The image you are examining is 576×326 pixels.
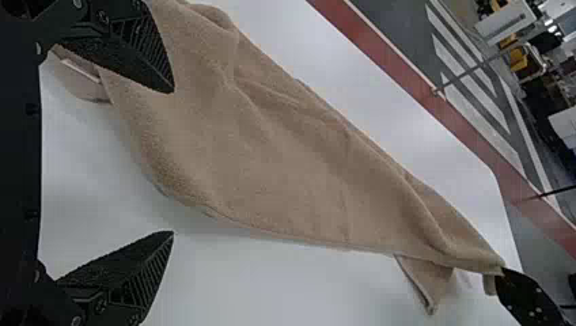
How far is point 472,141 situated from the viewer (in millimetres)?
3527

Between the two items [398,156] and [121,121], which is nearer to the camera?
[121,121]

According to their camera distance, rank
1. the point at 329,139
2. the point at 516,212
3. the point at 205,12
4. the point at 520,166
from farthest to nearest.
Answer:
the point at 520,166 > the point at 516,212 > the point at 329,139 > the point at 205,12

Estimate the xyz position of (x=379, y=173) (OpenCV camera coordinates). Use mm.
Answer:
(123, 15, 394)

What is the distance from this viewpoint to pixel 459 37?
219.88 inches

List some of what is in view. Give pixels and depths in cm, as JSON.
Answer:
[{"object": "towel", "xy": [272, 163], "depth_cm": 32.8}]

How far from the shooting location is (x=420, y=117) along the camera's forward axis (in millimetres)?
656

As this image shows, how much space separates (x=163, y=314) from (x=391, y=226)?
11.92 inches

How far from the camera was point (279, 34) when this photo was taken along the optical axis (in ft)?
1.459

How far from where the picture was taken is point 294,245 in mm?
307

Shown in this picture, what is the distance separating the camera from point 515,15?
596.8cm

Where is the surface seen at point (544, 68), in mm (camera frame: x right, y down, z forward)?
(6216, -2265, 7076)

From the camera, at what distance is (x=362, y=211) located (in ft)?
1.271

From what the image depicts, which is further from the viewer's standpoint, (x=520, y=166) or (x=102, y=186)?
(x=520, y=166)

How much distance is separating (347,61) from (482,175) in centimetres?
50.3

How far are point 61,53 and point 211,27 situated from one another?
13.3 centimetres

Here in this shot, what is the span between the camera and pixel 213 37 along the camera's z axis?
0.303 metres

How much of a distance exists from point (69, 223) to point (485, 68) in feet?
24.626
